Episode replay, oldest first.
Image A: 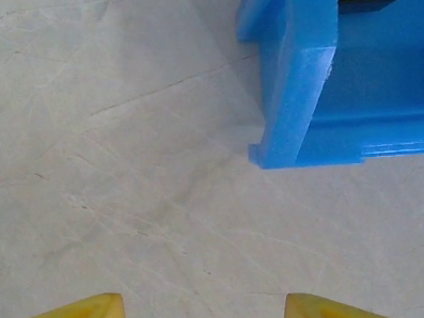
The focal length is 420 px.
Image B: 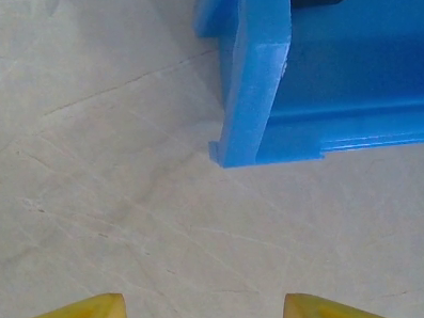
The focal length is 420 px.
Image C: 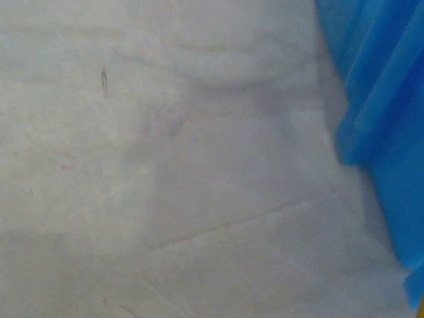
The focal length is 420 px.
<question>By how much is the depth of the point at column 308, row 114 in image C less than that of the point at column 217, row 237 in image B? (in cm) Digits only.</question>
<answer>3.6</answer>
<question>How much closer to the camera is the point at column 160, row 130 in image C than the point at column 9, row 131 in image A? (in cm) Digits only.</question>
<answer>3.6</answer>
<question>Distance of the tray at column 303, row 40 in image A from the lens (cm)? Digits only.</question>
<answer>10.4</answer>
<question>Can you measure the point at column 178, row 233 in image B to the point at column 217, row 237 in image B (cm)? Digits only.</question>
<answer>2.0</answer>
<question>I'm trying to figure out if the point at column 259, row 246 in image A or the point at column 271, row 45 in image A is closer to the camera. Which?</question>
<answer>point at column 271, row 45 in image A</answer>
